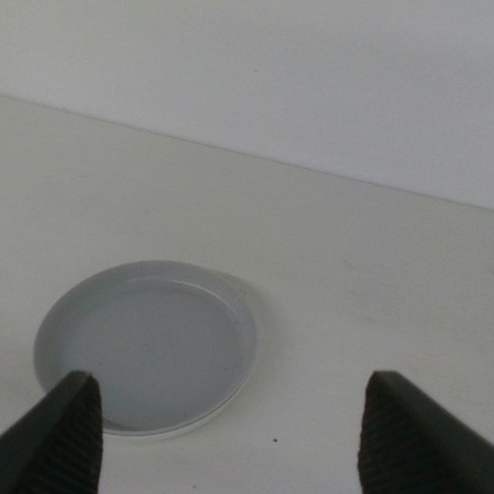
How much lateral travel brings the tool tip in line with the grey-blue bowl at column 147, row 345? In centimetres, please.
The arm's lateral step to align the jaws with the grey-blue bowl at column 147, row 345 is 5.3 centimetres left.
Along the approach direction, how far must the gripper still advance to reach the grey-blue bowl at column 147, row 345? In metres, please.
The along-axis distance from the fingertips to the grey-blue bowl at column 147, row 345 works out to 0.366 metres.
